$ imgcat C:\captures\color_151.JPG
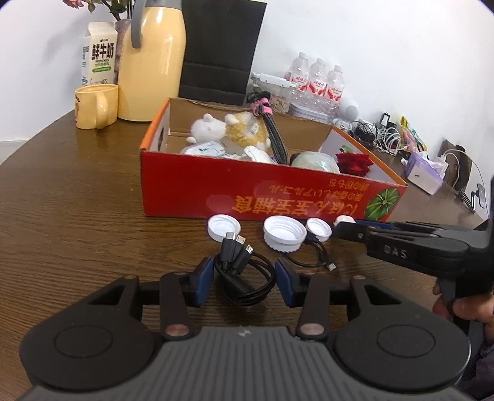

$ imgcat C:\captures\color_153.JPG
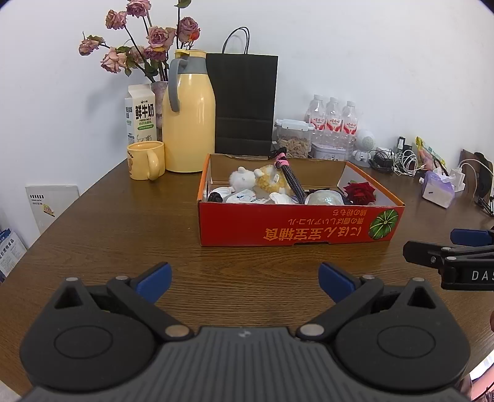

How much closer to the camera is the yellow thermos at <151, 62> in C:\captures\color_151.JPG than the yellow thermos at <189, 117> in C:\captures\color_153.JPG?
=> 15.3 centimeters
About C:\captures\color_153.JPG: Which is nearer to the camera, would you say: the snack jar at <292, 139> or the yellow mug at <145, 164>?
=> The yellow mug
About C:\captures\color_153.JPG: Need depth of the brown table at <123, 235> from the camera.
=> 32.7 centimeters
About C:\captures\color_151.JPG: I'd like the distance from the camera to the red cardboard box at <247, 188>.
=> 21.3 centimeters
